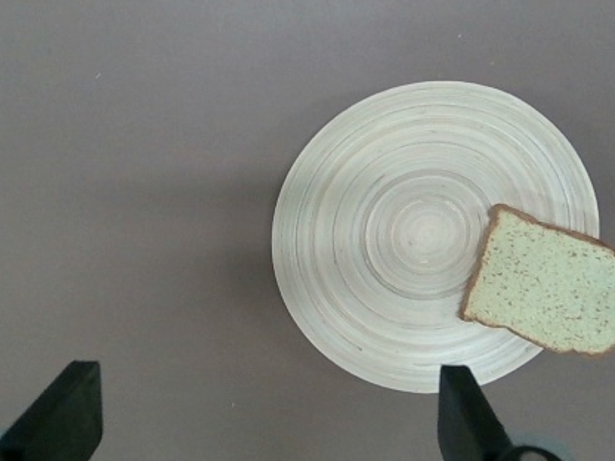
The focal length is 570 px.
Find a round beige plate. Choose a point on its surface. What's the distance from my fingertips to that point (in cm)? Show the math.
Where the fingertips would meet: pixel (273, 375), depth: about 16.4 cm
Round beige plate: pixel (401, 226), depth: about 54.7 cm
Forward = object depth - fingertip depth = 54.7 - 16.4 = 38.3 cm
Right of the fingertips: about 9.8 cm
Down from the fingertips: about 0.3 cm
Distance = sqrt(forward^2 + right^2 + down^2) = sqrt(38.3^2 + 9.8^2 + 0.3^2) = 39.5 cm
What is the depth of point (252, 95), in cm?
53.6
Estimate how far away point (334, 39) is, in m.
0.527
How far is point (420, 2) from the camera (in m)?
0.521
